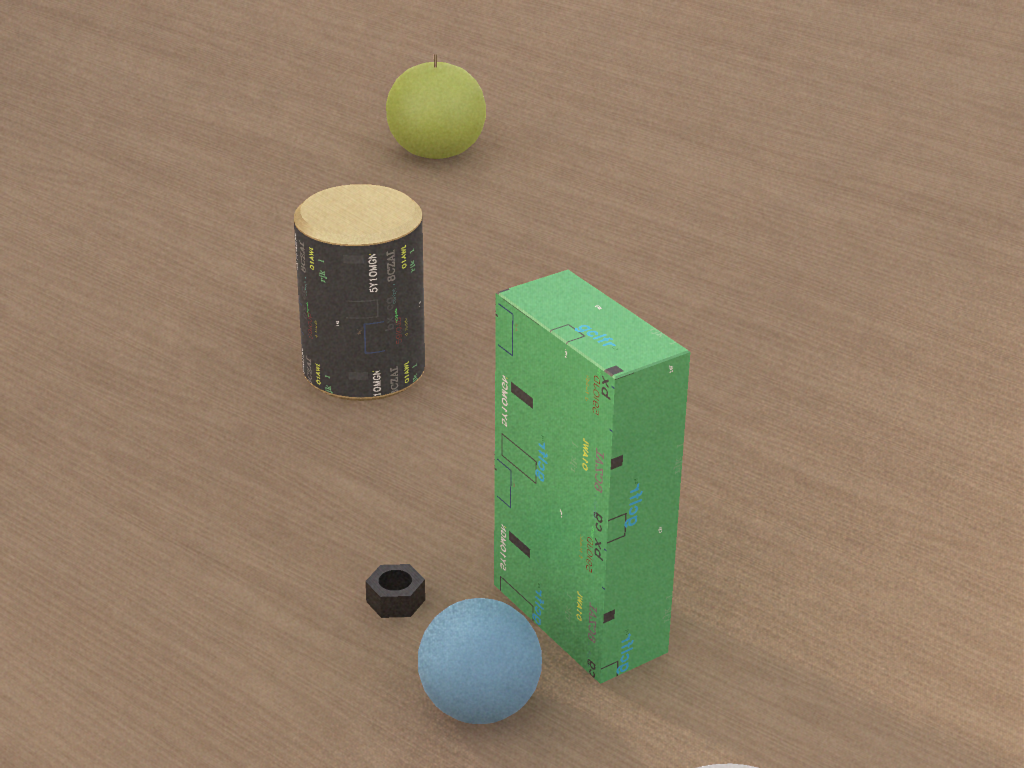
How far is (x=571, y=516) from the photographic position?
0.807 metres

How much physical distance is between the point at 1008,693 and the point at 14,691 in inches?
18.39

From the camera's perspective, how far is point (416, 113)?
4.242 ft

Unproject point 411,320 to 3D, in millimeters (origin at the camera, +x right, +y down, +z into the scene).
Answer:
(-59, -37, 1028)

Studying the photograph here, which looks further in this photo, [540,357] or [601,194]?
[601,194]

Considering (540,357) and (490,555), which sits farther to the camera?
(490,555)

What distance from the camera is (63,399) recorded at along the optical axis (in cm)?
104.1

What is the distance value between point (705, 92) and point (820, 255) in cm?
29.4

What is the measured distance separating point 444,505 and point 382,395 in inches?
4.38

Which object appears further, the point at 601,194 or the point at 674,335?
the point at 601,194

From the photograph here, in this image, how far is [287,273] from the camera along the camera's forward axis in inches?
46.36

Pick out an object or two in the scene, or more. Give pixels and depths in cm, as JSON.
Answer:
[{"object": "can", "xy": [360, 291], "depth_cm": 100.0}, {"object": "box", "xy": [587, 470], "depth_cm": 78.3}]

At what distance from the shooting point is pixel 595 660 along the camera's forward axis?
828mm

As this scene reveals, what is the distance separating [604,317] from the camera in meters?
0.785

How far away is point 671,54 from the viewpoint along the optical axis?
152.6 centimetres

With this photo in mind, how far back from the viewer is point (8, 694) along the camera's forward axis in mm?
822

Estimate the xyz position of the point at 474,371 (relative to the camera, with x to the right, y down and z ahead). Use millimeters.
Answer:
(-23, -8, 1073)

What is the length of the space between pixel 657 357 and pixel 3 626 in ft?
1.165
